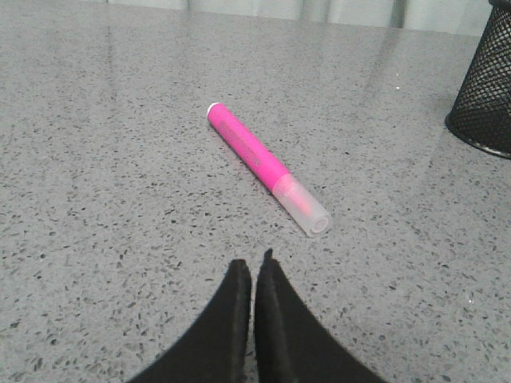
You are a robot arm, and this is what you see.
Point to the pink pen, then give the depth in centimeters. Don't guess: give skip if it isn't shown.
[265, 167], 22.7 cm
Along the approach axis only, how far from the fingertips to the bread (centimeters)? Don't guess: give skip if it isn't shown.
skip
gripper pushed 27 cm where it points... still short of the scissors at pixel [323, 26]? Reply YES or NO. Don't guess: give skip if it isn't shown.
skip
